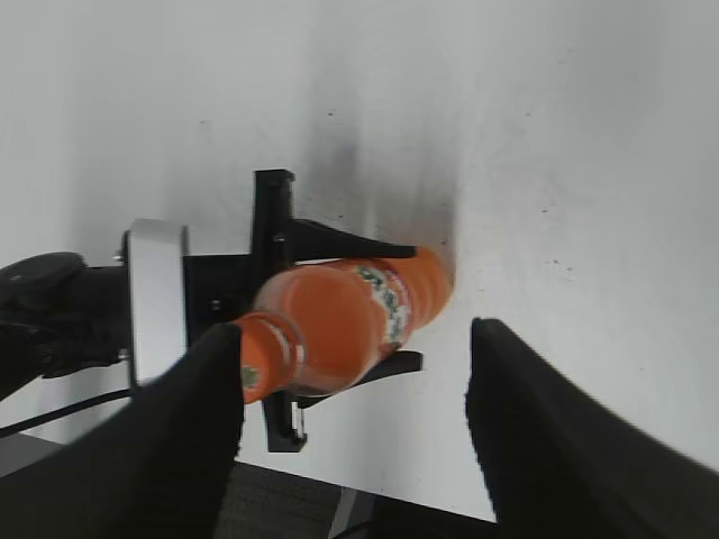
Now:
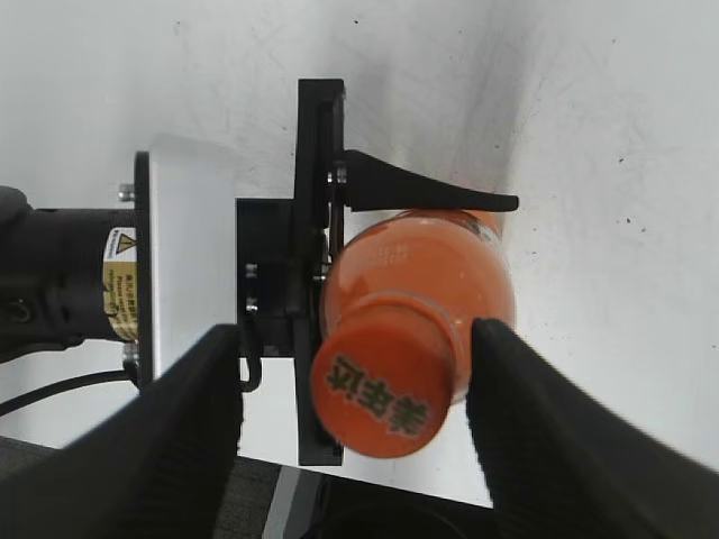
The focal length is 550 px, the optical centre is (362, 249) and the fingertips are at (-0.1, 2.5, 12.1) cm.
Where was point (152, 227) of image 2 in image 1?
[131, 281]
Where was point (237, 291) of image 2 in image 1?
[187, 324]
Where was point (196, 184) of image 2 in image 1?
[156, 249]
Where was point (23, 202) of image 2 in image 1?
[78, 262]
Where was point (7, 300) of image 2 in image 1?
[66, 330]
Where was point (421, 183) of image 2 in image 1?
[348, 239]
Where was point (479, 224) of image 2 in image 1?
[379, 268]
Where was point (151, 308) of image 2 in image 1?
[133, 337]
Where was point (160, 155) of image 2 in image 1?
[136, 233]
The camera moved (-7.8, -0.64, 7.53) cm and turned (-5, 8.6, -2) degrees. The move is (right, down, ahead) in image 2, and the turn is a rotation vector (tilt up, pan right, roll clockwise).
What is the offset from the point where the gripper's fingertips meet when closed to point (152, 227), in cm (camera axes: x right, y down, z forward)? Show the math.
In image 1: (131, 281)
Lens distortion: small
Corrected for the turn = (131, 281) rotated by (5, -8.6, 2) degrees = (26, 223)
Disparity in x = 26 - 152 = -126 px
Pixels from centre = 26 - 362 = -336 px
Depth = (focal length * move right - pixels from centre * move ahead) / disparity = (550 * (-7.8) - (-336) * 7.53) / (-126) = (-4290 - (-2530.08)) / (-126) = -1759.92 / (-126) = 14.0 cm
Right of the camera = (x - centre x) * depth / focal length = (152 - 362) * 14.0 / 550 = -5.3 cm
Down from the camera = (y - centre y) * depth / focal length = (227 - 249) * 14.0 / 550 = -0.6 cm
Offset = (right, down, depth) - fingertips = (-5.3, -0.6, 14.0) - (-0.1, 2.5, 12.1) = (-5.2, -3.1, 1.9) cm
If I closed now, would that point be between the fingertips? no
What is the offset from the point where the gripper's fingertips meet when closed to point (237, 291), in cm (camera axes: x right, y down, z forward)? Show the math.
In image 1: (187, 324)
Lens distortion: small
Corrected for the turn = (187, 324) rotated by (5, -8.6, 2) degrees = (91, 271)
Disparity in x = 91 - 237 = -146 px
Pixels from centre = 91 - 362 = -271 px
Depth = (focal length * move right - pixels from centre * move ahead) / disparity = (550 * (-7.8) - (-271) * 7.53) / (-146) = (-4290 - (-2040.63)) / (-146) = -2249.37 / (-146) = 15.4 cm
Right of the camera = (x - centre x) * depth / focal length = (237 - 362) * 15.4 / 550 = -3.5 cm
Down from the camera = (y - centre y) * depth / focal length = (291 - 249) * 15.4 / 550 = 1.2 cm
Offset = (right, down, depth) - fingertips = (-3.5, 1.2, 15.4) - (-0.1, 2.5, 12.1) = (-3.4, -1.3, 3.3) cm
If I closed now, would that point be between the fingertips? no
